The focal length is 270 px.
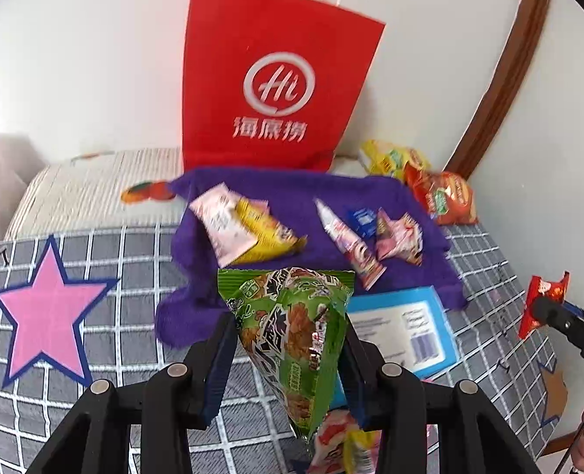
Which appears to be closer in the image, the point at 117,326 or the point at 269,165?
the point at 117,326

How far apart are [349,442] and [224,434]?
0.332 ft

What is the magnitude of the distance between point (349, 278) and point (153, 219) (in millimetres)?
263

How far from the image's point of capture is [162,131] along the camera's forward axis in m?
0.387

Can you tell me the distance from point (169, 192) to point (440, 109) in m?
0.596

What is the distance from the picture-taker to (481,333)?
297 mm

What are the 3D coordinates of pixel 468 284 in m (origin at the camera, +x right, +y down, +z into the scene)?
(0.282, 0.072, 0.354)

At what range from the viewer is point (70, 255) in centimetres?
22.9

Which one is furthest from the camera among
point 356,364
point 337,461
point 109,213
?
point 109,213

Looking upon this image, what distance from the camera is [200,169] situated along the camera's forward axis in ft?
1.060

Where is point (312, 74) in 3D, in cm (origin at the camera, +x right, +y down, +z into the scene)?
(2.6, -19.5, 27.8)

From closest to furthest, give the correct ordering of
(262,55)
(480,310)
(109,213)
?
(262,55), (109,213), (480,310)

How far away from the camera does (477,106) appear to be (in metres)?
0.522

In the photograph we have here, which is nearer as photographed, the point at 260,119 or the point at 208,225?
the point at 208,225

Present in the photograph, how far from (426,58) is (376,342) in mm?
531

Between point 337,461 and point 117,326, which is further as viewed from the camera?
point 117,326

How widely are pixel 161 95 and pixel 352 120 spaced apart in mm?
354

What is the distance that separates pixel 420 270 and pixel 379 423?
0.323m

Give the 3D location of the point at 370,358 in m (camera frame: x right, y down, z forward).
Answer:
(0.027, 0.041, 0.082)

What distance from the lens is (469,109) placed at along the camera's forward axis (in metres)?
0.525

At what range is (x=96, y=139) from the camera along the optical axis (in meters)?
0.342

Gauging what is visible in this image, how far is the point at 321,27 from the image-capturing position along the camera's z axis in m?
0.229

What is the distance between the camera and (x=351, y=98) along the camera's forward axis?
1.044ft
